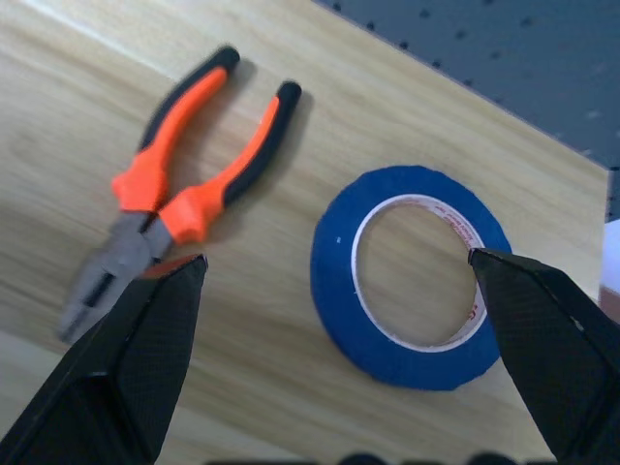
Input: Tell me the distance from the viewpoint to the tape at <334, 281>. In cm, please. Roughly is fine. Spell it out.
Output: Seventeen centimetres.
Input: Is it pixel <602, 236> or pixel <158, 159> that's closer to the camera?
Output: Pixel <158, 159>.
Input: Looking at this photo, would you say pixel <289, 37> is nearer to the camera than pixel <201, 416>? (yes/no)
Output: No.
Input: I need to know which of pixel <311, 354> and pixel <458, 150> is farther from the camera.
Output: Pixel <458, 150>.
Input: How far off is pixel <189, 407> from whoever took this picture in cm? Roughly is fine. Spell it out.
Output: Fifteen centimetres.
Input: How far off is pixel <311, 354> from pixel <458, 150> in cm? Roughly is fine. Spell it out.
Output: Fifteen centimetres.
